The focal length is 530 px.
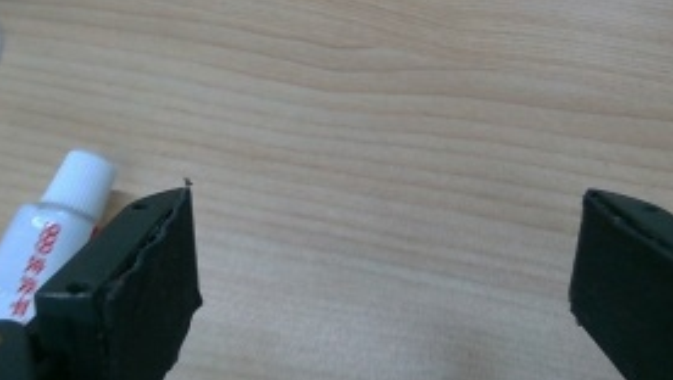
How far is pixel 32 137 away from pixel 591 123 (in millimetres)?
178

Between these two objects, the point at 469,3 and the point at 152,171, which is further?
the point at 469,3

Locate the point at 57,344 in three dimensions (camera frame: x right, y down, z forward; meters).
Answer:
(-0.033, 0.018, 0.063)

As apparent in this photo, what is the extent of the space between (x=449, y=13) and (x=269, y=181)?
9.4 centimetres

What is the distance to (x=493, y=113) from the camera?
0.173m

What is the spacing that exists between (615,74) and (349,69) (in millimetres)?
92

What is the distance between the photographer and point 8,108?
0.170 m

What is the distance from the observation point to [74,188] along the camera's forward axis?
0.137 metres

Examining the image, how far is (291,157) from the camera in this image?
0.536ft

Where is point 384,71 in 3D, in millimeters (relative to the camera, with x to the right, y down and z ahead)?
(16, -40, 180)

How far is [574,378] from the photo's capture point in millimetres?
134

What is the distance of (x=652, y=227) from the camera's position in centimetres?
7.7

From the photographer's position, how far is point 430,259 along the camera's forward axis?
0.148 m

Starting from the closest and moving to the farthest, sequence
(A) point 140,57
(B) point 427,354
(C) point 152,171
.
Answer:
(B) point 427,354, (C) point 152,171, (A) point 140,57

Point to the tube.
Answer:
(30, 259)

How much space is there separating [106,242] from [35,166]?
105 mm

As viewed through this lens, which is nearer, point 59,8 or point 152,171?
point 152,171

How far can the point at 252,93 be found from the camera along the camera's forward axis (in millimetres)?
175
